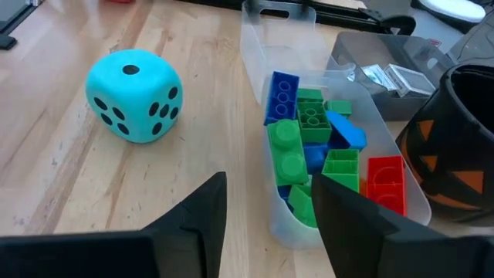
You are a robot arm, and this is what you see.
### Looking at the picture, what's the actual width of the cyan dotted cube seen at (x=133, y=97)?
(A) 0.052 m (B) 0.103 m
(B) 0.103 m

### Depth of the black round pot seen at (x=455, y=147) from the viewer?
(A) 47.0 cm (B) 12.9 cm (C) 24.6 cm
(C) 24.6 cm

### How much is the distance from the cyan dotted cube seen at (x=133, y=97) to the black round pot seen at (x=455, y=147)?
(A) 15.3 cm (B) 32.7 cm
(B) 32.7 cm

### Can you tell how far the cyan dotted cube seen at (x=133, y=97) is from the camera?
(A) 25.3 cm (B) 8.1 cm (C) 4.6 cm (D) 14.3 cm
(A) 25.3 cm

